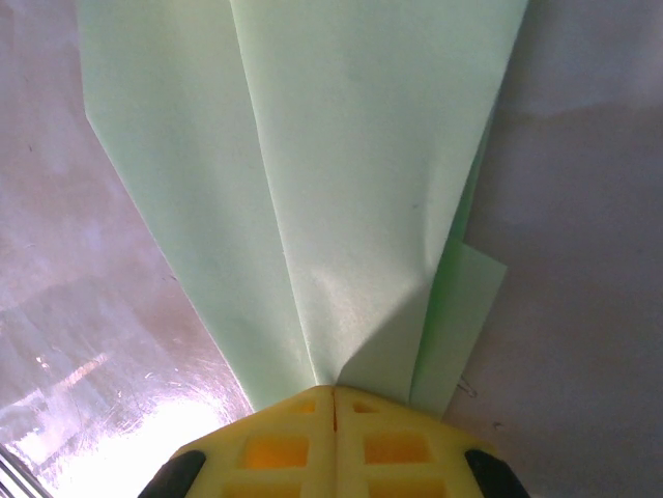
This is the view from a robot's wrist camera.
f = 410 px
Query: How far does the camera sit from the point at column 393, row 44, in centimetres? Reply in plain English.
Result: The camera is separated from the point at column 393, row 44 by 6.3 centimetres.
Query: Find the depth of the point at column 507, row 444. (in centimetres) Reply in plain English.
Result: From where the picture was taken, the point at column 507, row 444 is about 7.5 centimetres away.
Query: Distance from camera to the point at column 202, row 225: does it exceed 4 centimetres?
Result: Yes.
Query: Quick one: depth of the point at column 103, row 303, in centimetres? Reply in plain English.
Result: The distance from the camera to the point at column 103, row 303 is 13.4 centimetres.
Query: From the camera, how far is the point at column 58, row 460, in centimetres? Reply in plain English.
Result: The camera is separated from the point at column 58, row 460 by 20.4 centimetres.
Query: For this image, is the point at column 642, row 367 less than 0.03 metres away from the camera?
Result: No.
